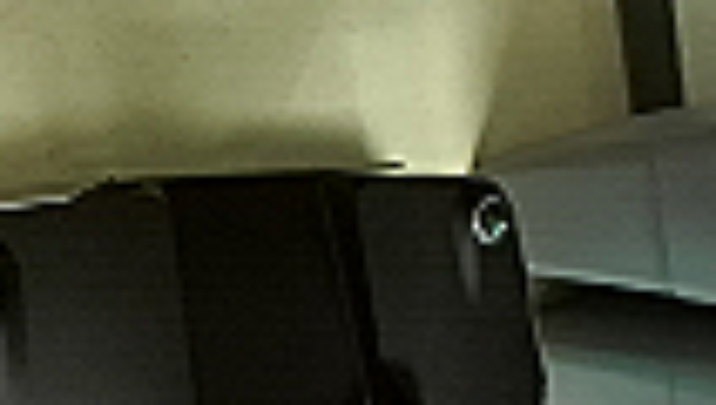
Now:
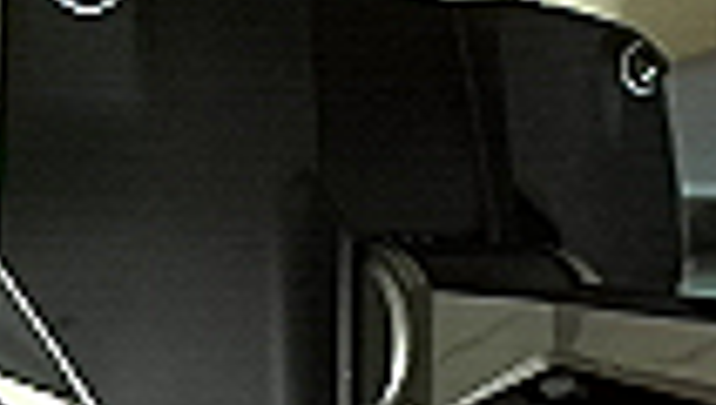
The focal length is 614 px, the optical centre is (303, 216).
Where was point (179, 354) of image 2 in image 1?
out of view
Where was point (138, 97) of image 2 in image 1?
[13, 387]
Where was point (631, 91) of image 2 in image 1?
[485, 243]
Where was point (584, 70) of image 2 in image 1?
[439, 235]
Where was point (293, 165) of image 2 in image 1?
out of view
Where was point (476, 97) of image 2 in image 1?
[343, 279]
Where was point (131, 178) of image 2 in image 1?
out of view
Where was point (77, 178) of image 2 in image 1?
out of view
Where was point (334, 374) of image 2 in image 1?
out of view
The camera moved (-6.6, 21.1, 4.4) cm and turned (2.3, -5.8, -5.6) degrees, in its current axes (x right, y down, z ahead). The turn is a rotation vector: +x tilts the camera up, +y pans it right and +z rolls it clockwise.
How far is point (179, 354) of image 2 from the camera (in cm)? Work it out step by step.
In image 1: out of view, so can't triangulate
Depth by eye ≈ 41.1 cm
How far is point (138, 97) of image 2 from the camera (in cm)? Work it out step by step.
In image 1: (13, 387)
Lens distortion: small
Corrected for the turn = (13, 387) rotated by (-2.3, 5.8, 5.6) degrees = (67, 381)
Shift in y = 381 − 97 = 284 px
Pixels from centre = 381 − 216 = 165 px
Depth = (focal length × move down − pixels from centre × move ahead) / shift = (614 × 21.1 − 165 × 4.4) / 284 = (12955.4 − 726) / 284 = 12229.4 / 284 = 43.1 cm
